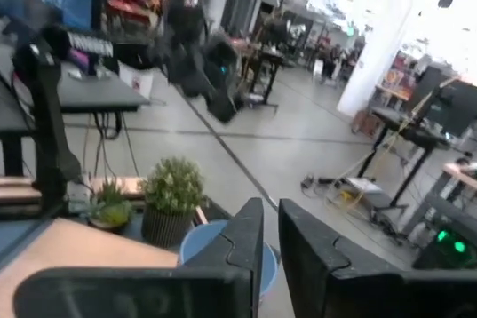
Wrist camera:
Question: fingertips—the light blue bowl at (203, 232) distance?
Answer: 405 mm

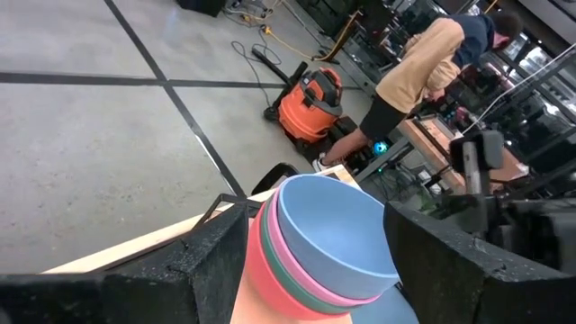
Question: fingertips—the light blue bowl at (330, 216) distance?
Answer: 232 mm

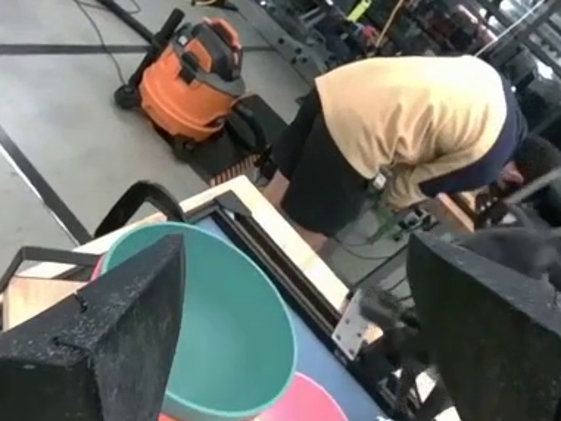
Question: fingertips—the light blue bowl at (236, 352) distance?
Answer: 232 mm

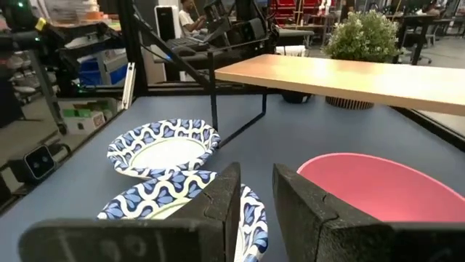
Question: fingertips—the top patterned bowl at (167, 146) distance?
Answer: 359 mm

